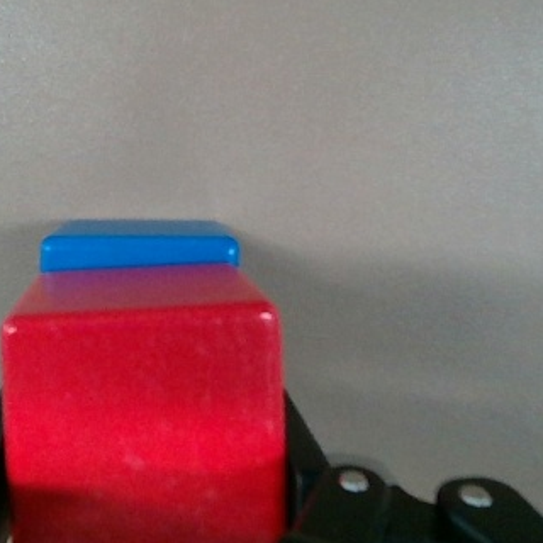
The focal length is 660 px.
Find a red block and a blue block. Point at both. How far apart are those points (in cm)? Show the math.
Red block: pixel (146, 384), depth: about 11.9 cm
Blue block: pixel (85, 243), depth: about 16.4 cm
Gap in the image plane: about 2.8 cm
Depth gap = 16.4 - 11.9 = 4.5 cm
Total distance = sqrt(gap in the image plane^2 + depth gap^2) = sqrt(2.8^2 + 4.5^2) = 5.3 cm
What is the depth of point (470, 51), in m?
0.22
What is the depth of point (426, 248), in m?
0.22
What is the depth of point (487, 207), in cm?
21.8
